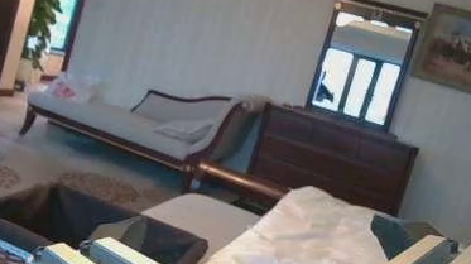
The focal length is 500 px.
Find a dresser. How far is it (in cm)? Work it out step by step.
Pixel: (360, 164)
Endpoints: (259, 137), (408, 178)
Span in the image = sqrt((408 - 259)^2 + (178 - 137)^2) = 155 px
Physical span: about 147.9 cm
Depth = focal length * physical span / span in the image = 500 * 147.9 / 155 = 477.1 cm
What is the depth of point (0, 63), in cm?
645.7
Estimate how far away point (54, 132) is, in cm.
586.6
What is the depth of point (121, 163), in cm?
545.0
